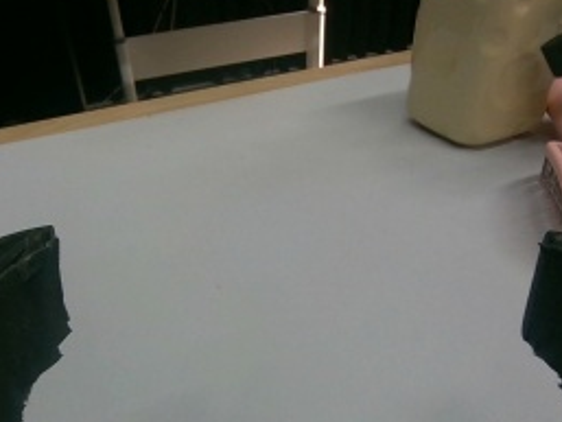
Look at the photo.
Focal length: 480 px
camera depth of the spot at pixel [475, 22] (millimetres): 317
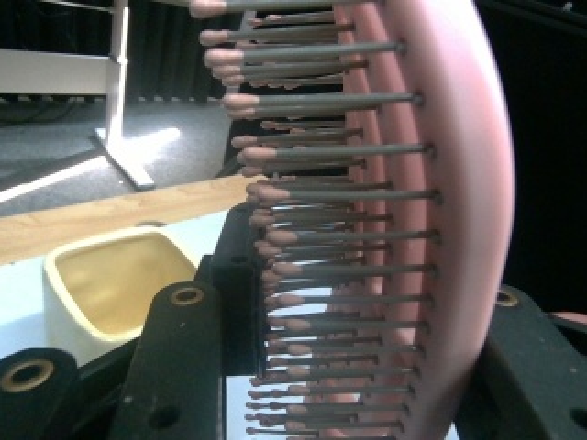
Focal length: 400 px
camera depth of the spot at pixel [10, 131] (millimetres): 1622
